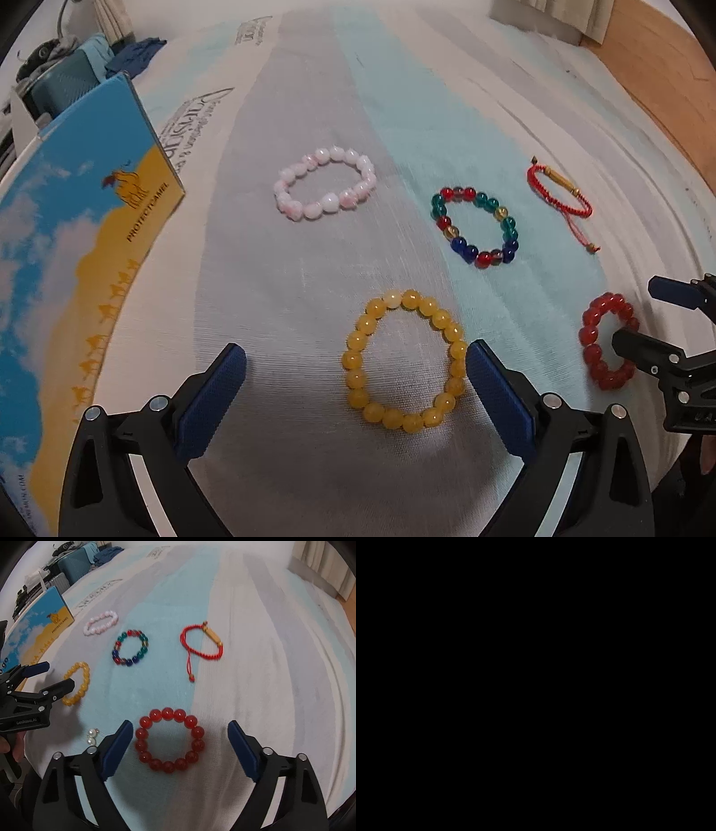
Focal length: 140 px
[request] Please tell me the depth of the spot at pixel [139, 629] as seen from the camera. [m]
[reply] about 0.205 meters
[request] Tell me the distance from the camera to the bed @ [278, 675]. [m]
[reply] about 0.164 meters
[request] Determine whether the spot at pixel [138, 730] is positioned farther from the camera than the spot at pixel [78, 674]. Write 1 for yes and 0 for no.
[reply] 0
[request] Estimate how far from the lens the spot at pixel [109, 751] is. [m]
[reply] about 0.071 meters
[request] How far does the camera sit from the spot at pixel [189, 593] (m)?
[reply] about 0.269 meters
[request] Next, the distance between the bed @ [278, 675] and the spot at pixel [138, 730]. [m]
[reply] about 0.201 meters
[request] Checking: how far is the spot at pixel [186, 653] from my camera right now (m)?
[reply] about 0.180 meters
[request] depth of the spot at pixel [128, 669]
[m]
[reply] about 0.174 meters
